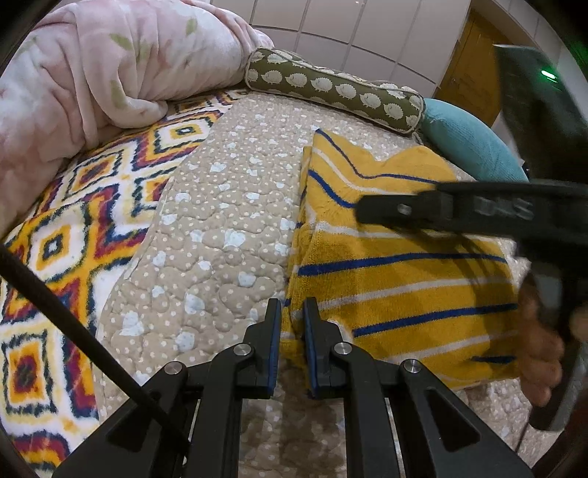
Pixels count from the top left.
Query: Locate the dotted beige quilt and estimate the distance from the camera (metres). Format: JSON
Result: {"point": [220, 228], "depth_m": 0.170}
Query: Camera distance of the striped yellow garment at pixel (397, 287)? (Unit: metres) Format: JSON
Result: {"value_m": 0.116}
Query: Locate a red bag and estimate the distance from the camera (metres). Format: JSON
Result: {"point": null, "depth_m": null}
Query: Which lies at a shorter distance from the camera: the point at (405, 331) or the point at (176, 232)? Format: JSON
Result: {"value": "point at (405, 331)"}
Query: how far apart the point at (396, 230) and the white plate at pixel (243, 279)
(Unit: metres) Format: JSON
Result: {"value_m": null}
